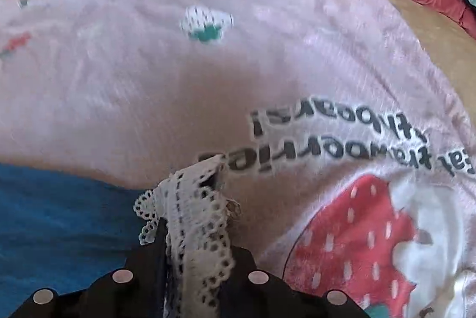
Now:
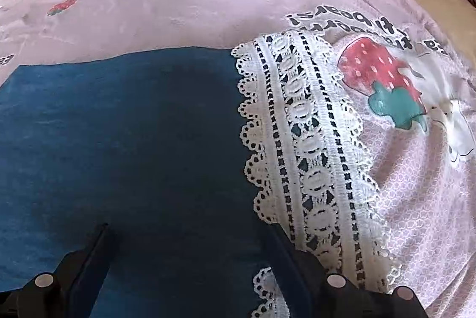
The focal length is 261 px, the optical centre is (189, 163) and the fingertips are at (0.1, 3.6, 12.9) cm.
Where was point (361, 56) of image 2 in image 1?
[340, 229]
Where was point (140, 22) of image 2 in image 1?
[62, 98]
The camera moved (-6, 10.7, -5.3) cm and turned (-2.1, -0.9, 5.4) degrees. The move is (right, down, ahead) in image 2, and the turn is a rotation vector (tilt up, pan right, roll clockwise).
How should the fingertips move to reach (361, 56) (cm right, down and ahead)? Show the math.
Same point in image 1: (340, 229)
Lens distortion: too large to triangulate
Depth by eye ≈ 16.0 cm
Right of the camera ≈ 13.6 cm
Down from the camera ≈ -8.4 cm
From the fingertips = (right, down, depth) − fingertips = (13.6, -8.4, 16.0) − (0.1, 3.6, 12.9) = (13.5, -12.0, 3.1) cm
Is that point where the fingertips would close? no
